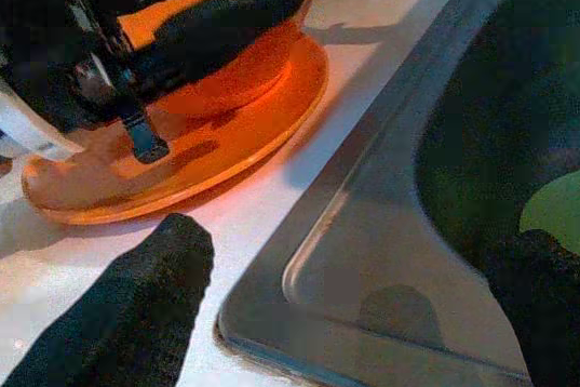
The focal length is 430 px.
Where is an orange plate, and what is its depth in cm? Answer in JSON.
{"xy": [102, 185], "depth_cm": 27.7}
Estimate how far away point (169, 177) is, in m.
0.26
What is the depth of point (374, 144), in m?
0.22
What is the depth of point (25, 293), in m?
0.23
